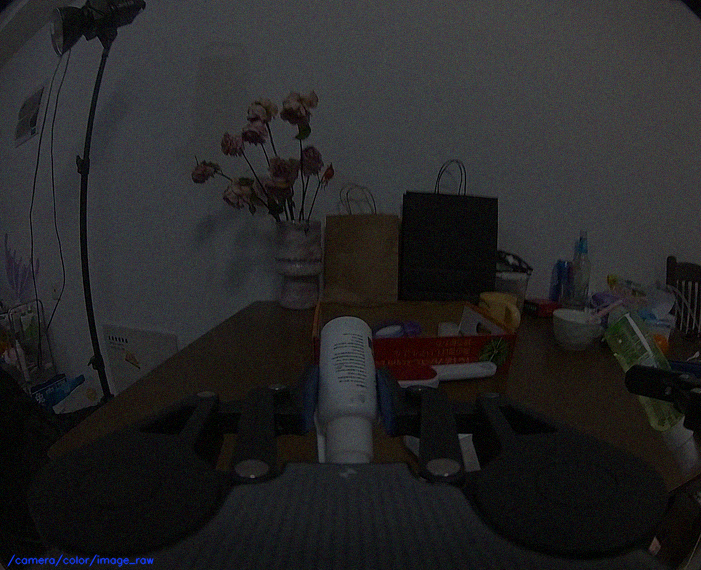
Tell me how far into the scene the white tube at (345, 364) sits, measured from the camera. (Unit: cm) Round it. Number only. 14
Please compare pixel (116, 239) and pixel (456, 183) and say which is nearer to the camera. pixel (456, 183)
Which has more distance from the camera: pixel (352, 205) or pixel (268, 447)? pixel (352, 205)
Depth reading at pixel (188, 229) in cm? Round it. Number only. 99
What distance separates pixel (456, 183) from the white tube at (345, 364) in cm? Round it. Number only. 87
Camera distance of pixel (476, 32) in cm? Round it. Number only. 76
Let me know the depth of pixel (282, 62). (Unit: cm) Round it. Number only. 85
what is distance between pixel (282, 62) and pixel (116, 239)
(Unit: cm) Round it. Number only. 89
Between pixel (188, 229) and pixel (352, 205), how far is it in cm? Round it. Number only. 56
